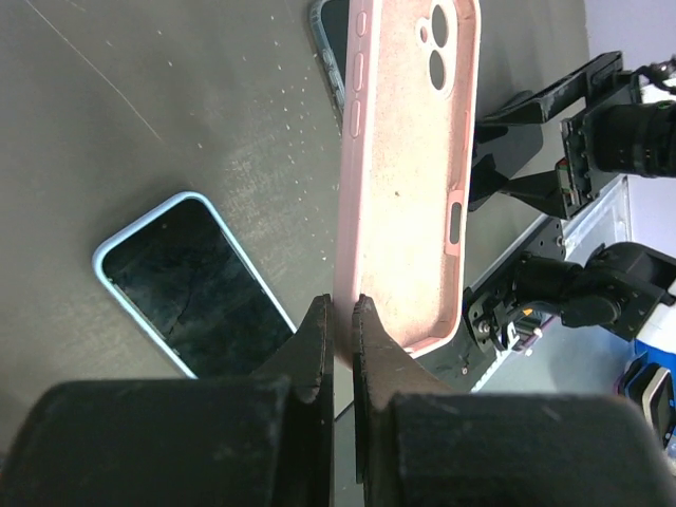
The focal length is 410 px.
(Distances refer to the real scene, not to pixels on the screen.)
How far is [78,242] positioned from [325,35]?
8.06 inches

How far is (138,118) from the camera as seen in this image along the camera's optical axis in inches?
9.18

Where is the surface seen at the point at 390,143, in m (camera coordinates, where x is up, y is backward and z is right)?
(0.041, -0.153, 0.017)

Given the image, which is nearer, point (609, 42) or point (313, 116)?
point (313, 116)

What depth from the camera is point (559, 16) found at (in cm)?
46.6

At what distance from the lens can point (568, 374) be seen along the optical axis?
0.63m

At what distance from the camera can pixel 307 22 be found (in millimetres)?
285

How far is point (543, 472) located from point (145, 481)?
0.03 m

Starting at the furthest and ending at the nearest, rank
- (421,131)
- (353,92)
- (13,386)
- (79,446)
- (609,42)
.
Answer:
1. (609,42)
2. (13,386)
3. (421,131)
4. (353,92)
5. (79,446)

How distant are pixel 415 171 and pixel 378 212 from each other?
27 millimetres

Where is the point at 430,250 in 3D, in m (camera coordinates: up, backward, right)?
(0.001, -0.179, 0.038)

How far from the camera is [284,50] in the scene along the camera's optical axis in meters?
0.28

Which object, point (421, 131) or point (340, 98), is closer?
point (421, 131)

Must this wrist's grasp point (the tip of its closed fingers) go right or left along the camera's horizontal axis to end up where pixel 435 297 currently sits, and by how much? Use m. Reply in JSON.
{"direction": "right", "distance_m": 0.041}

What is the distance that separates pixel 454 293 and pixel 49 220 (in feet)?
0.69

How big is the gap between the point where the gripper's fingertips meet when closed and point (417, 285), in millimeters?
41

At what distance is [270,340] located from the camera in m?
0.30

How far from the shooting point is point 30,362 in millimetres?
222

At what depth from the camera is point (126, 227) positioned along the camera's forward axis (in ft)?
0.77

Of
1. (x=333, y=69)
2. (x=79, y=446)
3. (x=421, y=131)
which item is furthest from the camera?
(x=333, y=69)

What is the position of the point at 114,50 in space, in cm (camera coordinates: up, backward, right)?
(11.0, -22.1, -12.4)

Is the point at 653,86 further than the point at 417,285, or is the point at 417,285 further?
the point at 653,86

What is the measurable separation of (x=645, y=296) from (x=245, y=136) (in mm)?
358

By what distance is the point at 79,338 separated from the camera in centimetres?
23.4

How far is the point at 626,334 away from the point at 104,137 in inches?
17.59

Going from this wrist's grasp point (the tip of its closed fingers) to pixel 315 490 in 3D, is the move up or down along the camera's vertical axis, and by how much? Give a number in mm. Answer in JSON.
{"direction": "down", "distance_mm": 19}

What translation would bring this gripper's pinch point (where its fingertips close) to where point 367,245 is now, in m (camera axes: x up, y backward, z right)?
(0.022, -0.002, 0.008)
